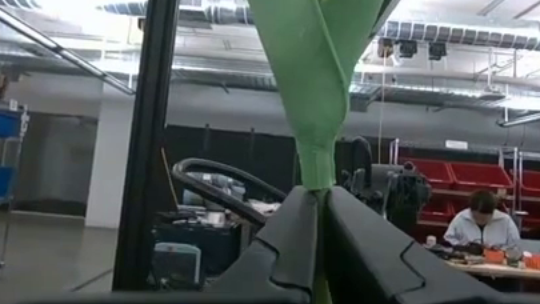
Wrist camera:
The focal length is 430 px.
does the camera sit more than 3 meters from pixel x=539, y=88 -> Yep.
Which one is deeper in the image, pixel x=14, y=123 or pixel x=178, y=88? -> Pixel x=178, y=88 is the more distant one.
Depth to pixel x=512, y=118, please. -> It's 4.64 meters away.
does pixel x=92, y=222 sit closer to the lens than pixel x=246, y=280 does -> Nope.
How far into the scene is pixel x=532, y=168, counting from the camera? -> Pixel x=532, y=168 sits about 4.34 meters away.
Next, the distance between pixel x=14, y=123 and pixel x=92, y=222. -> Roughly 1.52 meters.
